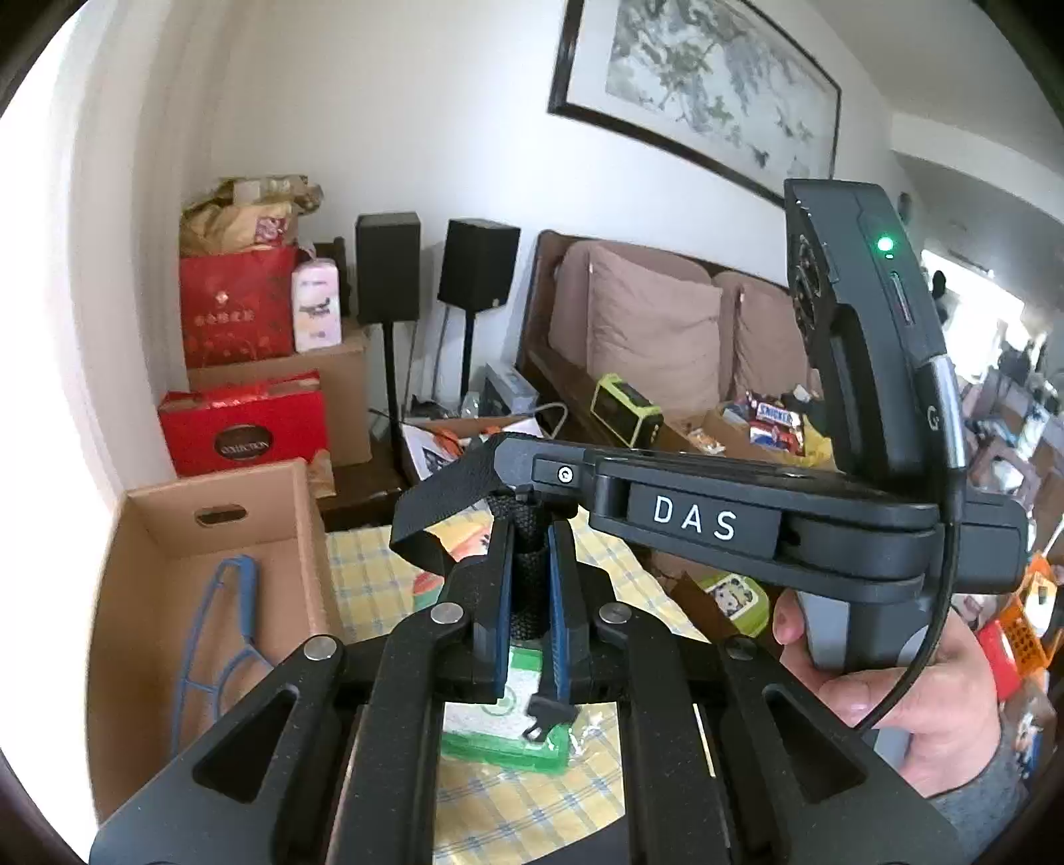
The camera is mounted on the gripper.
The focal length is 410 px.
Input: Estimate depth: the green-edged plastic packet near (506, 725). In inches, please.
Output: 11.0 inches
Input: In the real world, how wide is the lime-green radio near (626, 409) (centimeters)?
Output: 9.7 centimeters
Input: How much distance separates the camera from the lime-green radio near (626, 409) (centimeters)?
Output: 75.6 centimeters
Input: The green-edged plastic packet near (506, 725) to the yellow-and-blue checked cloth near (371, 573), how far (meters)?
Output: 0.226 meters
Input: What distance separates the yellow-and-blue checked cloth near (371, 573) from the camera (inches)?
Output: 16.4 inches
